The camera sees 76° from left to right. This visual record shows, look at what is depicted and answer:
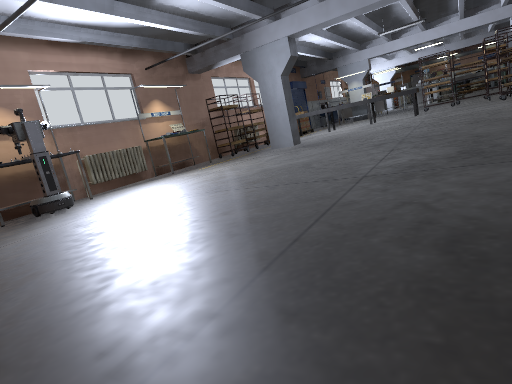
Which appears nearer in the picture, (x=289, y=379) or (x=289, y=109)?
(x=289, y=379)

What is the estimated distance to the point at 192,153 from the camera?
864.0 cm

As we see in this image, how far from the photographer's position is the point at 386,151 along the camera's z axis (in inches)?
152.21

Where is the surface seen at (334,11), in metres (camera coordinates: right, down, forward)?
(1.579, -3.632, 6.638)

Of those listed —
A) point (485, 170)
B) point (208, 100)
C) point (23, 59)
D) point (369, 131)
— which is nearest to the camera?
point (485, 170)

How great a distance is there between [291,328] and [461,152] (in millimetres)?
2673

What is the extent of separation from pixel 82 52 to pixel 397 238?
7.075 meters

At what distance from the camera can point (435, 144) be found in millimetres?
3605

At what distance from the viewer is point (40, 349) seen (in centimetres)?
112.0

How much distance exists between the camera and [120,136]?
7.011m

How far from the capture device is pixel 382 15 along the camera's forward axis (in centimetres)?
983.8

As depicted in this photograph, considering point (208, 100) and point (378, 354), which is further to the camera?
point (208, 100)

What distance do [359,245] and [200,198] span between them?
2.259 metres

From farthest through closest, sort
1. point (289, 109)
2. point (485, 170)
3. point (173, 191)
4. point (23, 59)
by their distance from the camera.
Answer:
point (289, 109)
point (23, 59)
point (173, 191)
point (485, 170)

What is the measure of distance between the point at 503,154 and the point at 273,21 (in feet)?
20.321

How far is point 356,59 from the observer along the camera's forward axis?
13.704m

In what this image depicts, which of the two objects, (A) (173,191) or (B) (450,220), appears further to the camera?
(A) (173,191)

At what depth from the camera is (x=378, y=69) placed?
63.365ft

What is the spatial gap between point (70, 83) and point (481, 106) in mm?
8767

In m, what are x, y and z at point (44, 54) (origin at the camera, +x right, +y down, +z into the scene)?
(-3.754, -2.441, 5.856)

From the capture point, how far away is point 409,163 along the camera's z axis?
288.8 centimetres

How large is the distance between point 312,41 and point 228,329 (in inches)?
465.15

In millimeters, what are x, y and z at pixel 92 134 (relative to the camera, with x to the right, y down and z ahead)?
(-3217, -1131, 6490)
